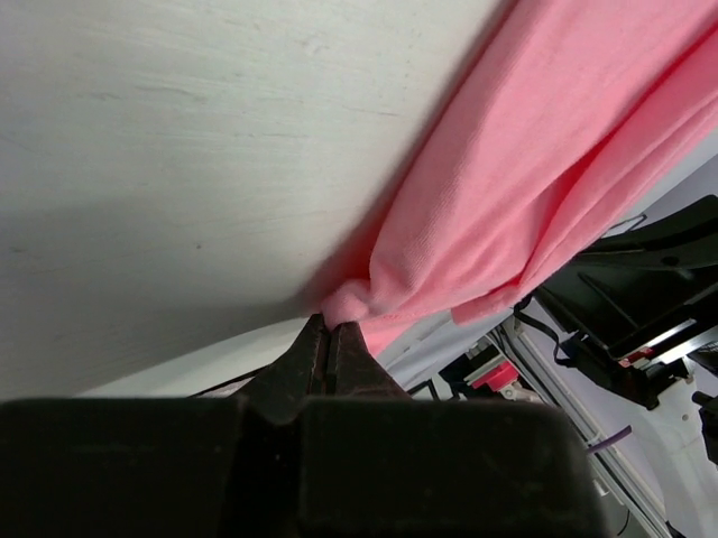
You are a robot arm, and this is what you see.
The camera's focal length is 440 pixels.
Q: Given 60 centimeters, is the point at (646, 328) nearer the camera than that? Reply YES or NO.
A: YES
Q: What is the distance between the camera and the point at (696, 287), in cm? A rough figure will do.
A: About 25 centimeters
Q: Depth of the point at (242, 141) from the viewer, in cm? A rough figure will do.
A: About 7 centimeters
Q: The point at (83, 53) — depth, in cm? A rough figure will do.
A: About 5 centimeters
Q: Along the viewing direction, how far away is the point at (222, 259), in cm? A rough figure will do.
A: About 10 centimeters
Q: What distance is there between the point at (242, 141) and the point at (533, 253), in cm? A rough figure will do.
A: About 16 centimeters
